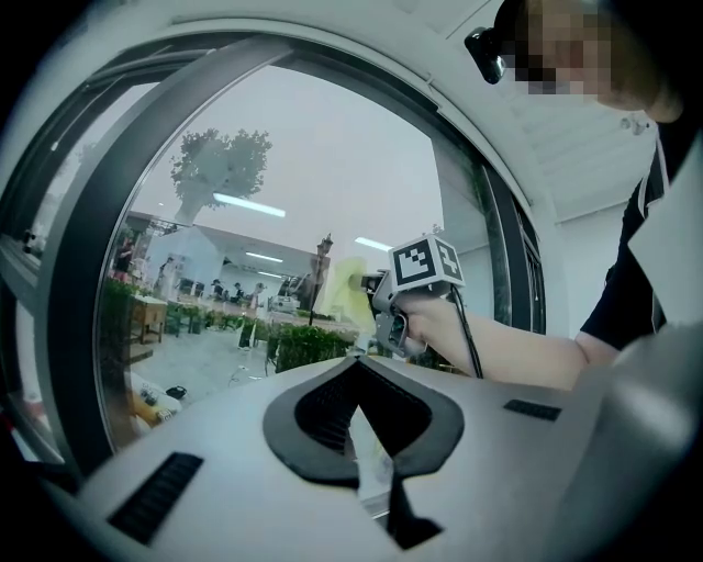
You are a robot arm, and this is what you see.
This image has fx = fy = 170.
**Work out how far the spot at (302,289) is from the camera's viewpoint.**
0.580 m or so.

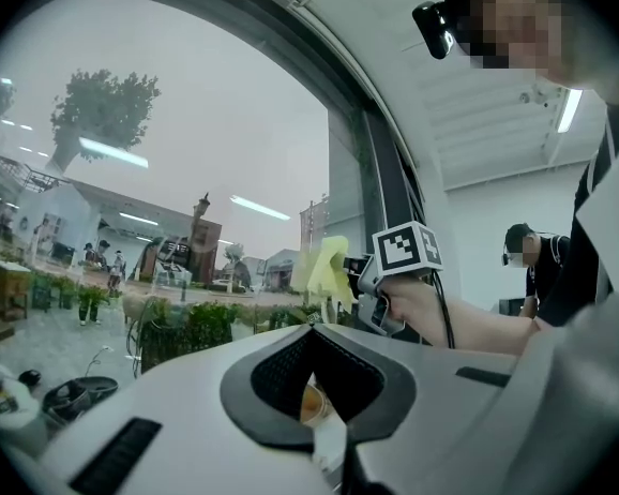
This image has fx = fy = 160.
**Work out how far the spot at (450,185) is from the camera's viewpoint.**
1.909 m or so.

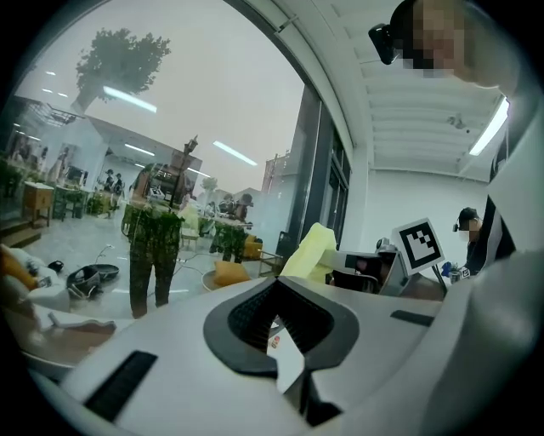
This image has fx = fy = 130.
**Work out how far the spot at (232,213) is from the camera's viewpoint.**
0.701 m or so.

